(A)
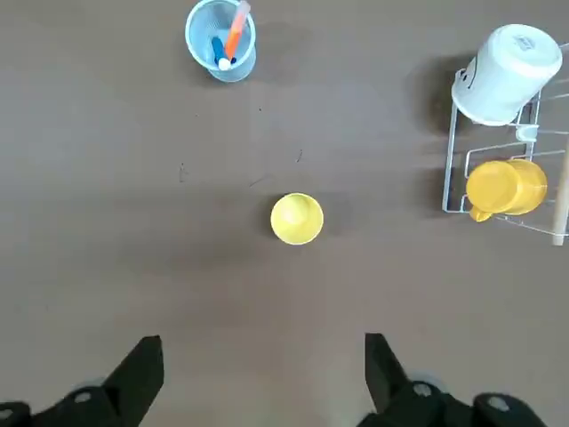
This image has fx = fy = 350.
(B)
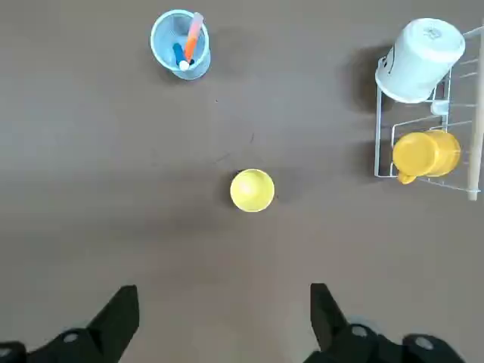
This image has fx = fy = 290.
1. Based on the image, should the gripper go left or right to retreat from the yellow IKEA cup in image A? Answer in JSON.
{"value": "left"}
